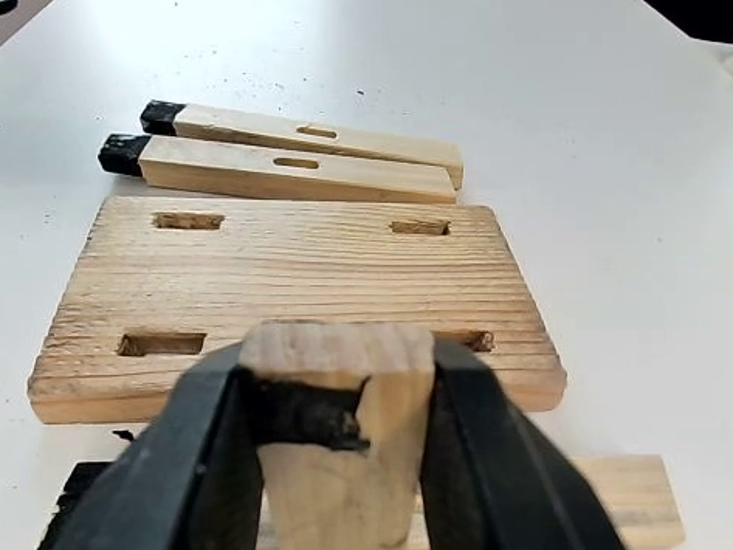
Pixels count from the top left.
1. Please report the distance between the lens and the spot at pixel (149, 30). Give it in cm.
About 49.9 cm
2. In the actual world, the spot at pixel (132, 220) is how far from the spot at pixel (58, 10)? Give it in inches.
About 16.0 in
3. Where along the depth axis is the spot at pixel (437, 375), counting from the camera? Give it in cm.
About 7.7 cm
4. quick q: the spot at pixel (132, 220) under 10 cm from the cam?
Nope
